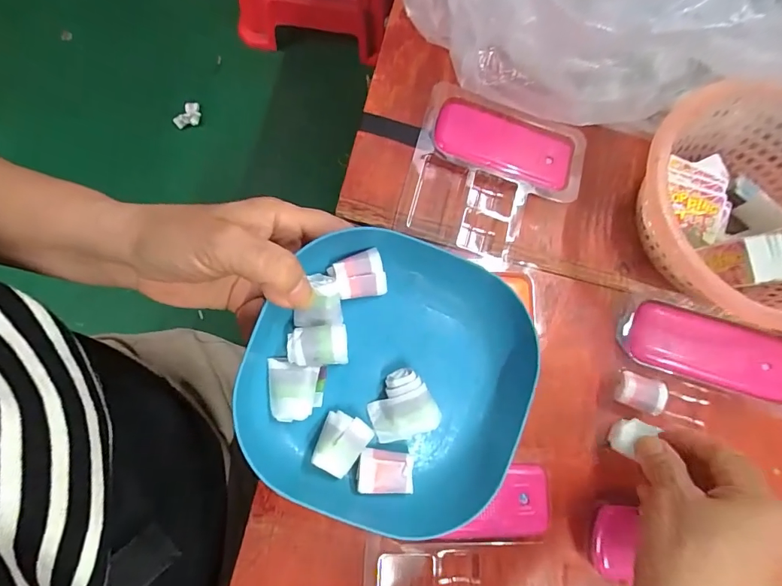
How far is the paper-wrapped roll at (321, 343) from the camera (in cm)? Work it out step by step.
Opposite edges: (286, 349), (347, 343)
Real size ≈ 3.3 cm
Size in the image = √((347 − 286)² + (349 − 343)²) = 61 px
Focal length ≈ 430 px
Distance = focal length × real size ÷ size in the image = 430 × 3.3 ÷ 61 = 23.3 cm
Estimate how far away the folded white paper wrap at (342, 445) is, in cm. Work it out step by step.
Opposite edges: (355, 417), (326, 473)
Real size ≈ 3.4 cm
Size in the image = √((355 − 326)² + (473 − 417)²) = 63 px
Distance = focal length × real size ÷ size in the image = 430 × 3.4 ÷ 63 = 23.2 cm
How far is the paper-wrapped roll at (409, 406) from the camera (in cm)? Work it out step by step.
Opposite edges: (389, 373), (413, 437)
Real size ≈ 3.7 cm
Size in the image = √((413 − 389)² + (437 − 373)²) = 68 px
Distance = focal length × real size ÷ size in the image = 430 × 3.7 ÷ 68 = 23.4 cm
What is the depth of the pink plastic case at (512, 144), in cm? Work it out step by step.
Opposite edges: (435, 121), (569, 168)
Real size ≈ 10.6 cm
Size in the image = √((569 − 435)² + (168 − 121)²) = 142 px
Distance = focal length × real size ÷ size in the image = 430 × 10.6 ÷ 142 = 32.1 cm
